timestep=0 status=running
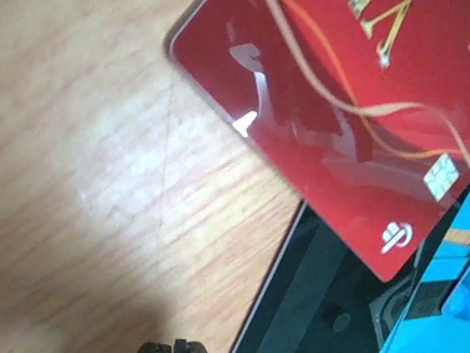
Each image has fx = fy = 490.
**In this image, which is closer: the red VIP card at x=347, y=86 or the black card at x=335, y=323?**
The red VIP card.

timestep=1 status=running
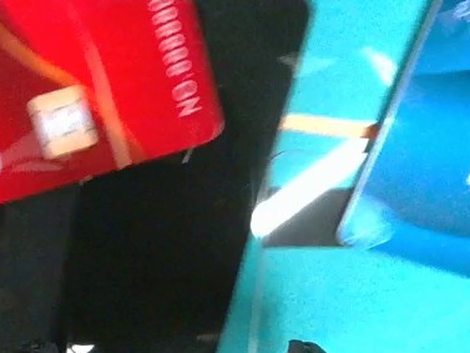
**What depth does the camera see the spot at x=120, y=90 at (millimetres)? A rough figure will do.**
84 millimeters.

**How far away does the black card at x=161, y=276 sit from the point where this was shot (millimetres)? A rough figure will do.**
95 millimeters.

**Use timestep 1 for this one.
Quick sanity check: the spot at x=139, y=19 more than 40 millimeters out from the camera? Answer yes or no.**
Yes.

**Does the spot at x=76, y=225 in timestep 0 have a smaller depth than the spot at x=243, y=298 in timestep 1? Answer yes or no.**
Yes.

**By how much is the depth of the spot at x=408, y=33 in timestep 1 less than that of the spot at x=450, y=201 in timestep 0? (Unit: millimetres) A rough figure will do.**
35 millimeters.

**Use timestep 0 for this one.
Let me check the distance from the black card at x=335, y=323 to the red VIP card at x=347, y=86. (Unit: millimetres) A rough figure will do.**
62 millimeters.

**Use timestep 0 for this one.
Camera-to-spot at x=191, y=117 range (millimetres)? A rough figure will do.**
83 millimeters.

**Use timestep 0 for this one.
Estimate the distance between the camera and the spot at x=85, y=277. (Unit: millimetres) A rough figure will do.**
83 millimeters.

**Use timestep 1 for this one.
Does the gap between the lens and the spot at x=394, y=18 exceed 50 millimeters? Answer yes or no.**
Yes.

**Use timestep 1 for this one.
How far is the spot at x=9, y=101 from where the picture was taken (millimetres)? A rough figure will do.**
80 millimeters.

